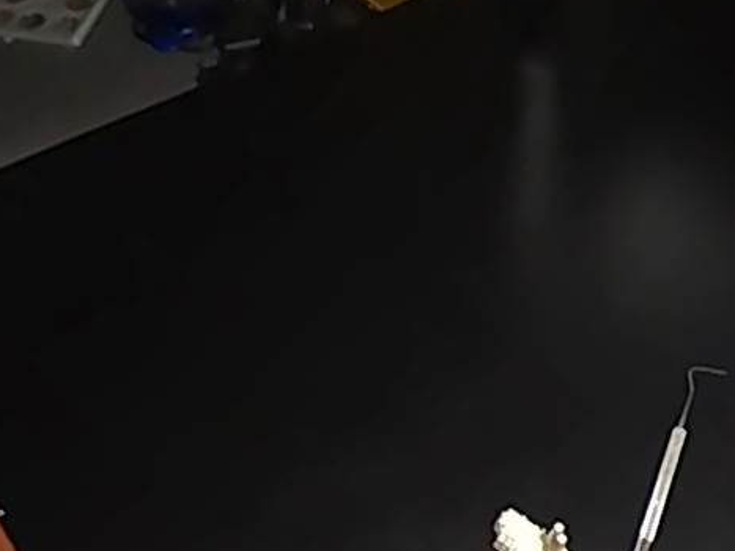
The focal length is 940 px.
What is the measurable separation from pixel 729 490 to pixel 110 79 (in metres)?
0.645

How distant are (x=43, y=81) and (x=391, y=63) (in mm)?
444

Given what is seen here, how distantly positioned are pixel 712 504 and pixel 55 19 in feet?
2.084

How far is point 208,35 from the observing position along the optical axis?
2.609 ft

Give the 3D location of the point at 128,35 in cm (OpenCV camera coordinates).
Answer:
(-19.8, -20.1, 82.6)

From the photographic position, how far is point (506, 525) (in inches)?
12.19

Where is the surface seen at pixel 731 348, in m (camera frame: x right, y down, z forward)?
(0.189, 0.038, 0.467)

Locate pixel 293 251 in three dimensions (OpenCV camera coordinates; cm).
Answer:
(-4.1, -1.4, 55.0)

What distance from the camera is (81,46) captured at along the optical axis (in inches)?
32.29

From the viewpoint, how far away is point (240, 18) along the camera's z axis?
2.640ft

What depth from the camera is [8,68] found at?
825mm

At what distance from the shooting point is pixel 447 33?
0.524 meters

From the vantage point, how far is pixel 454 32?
1.720ft

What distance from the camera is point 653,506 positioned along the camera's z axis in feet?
1.047

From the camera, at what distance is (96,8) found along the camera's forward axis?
82.0 cm
